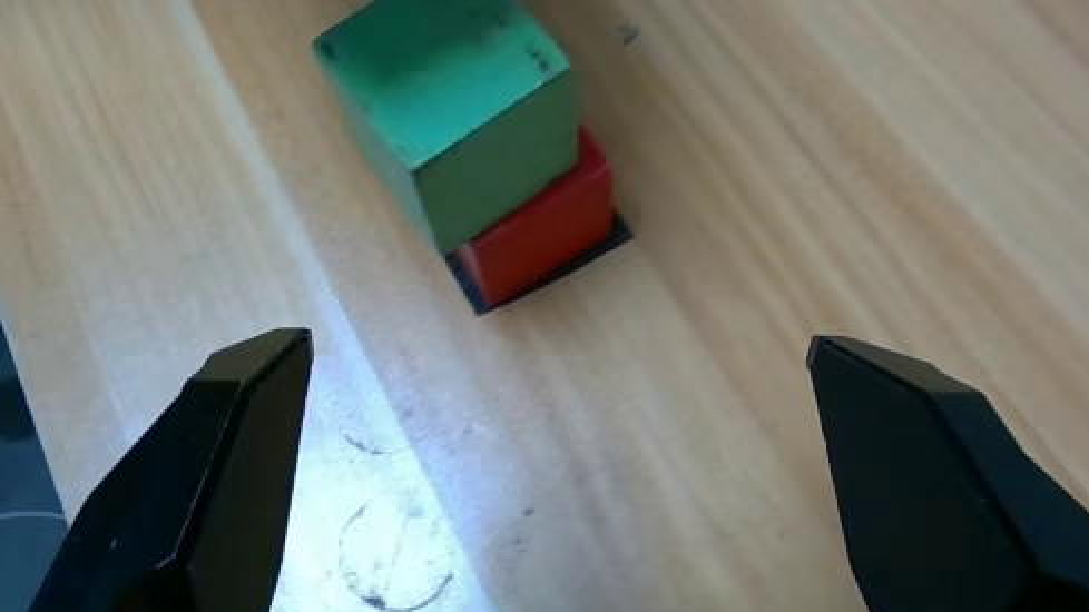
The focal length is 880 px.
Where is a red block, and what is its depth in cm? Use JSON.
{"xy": [551, 230], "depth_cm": 22.5}
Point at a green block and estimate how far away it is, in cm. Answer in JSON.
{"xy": [457, 87], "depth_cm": 18.2}
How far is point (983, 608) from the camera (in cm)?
8.4
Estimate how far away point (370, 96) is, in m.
0.184
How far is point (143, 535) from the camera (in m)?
0.084
